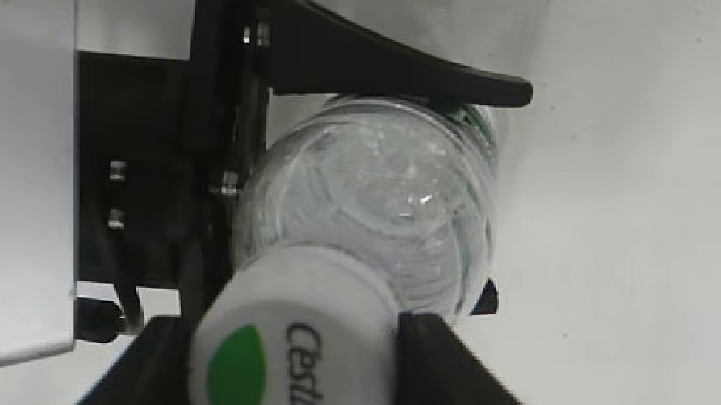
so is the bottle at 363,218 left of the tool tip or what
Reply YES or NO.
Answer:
NO.
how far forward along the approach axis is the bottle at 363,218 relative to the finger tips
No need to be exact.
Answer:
About 0.03 meters.
